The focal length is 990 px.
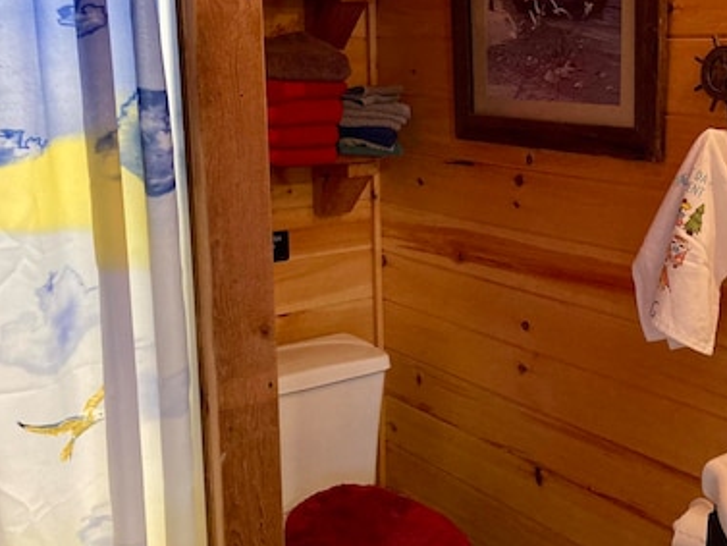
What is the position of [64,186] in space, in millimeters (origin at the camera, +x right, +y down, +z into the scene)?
(-424, -123, 1464)

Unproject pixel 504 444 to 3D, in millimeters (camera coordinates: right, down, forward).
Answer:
(356, 434, 2480)

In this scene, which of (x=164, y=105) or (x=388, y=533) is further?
(x=388, y=533)

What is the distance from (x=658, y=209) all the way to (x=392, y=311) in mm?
1061

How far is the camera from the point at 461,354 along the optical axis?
2.58m

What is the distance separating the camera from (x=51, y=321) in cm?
149

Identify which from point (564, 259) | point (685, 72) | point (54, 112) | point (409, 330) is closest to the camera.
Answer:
point (54, 112)

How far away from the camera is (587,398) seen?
2.20m

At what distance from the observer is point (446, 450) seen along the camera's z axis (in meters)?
2.69

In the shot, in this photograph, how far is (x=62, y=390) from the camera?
151cm

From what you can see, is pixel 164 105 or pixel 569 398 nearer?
pixel 164 105

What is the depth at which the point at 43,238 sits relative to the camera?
146cm

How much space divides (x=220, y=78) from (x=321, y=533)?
1.17m

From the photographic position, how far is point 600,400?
7.09ft

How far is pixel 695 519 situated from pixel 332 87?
4.27ft

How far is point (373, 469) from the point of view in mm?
2619

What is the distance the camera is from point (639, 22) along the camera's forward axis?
1897mm

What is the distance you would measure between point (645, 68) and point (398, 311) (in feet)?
3.65

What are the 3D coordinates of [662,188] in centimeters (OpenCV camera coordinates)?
(60, -17, 194)

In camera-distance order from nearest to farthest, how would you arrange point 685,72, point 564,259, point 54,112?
point 54,112 → point 685,72 → point 564,259

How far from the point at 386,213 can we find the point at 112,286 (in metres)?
1.33

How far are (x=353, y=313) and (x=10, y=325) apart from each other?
1.42 metres

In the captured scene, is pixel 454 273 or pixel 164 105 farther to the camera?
pixel 454 273
